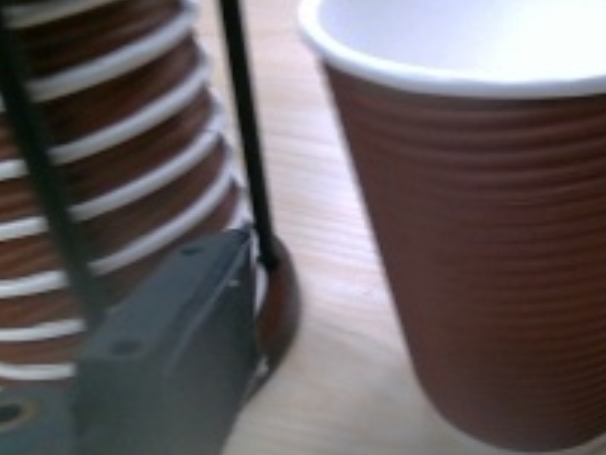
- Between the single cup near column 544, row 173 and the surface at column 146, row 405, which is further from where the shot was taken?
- Between the surface at column 146, row 405 and the single cup near column 544, row 173, the one lying at greater depth is the single cup near column 544, row 173.
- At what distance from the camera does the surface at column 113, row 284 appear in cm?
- The distance from the camera to the surface at column 113, row 284 is 16.4 centimetres.
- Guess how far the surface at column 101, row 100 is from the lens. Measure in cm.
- The depth of the surface at column 101, row 100 is 14.6 centimetres.
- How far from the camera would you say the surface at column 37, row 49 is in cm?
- The photo places the surface at column 37, row 49 at a depth of 13.6 centimetres.
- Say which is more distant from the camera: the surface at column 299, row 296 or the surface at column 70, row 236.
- Of the pair the surface at column 299, row 296 and the surface at column 70, row 236, the one farther out is the surface at column 299, row 296.
